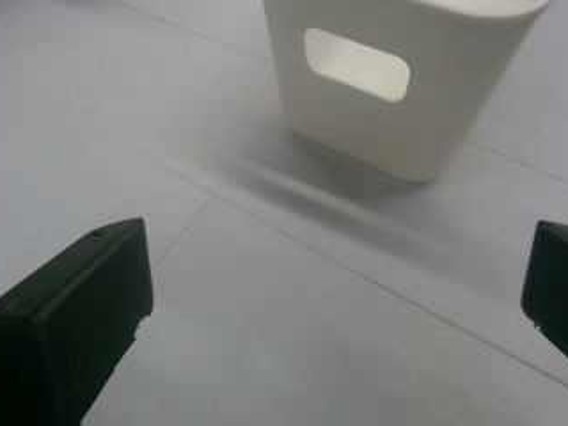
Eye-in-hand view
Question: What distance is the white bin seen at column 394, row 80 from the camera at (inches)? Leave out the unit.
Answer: 8.5

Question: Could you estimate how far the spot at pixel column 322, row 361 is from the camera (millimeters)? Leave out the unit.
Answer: 152

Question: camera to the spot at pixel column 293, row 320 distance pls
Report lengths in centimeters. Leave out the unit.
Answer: 16.1

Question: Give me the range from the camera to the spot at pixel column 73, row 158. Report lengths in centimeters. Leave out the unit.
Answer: 20.9

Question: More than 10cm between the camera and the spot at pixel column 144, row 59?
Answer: yes

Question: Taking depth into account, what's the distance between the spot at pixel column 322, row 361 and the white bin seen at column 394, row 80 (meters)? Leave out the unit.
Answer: 0.157

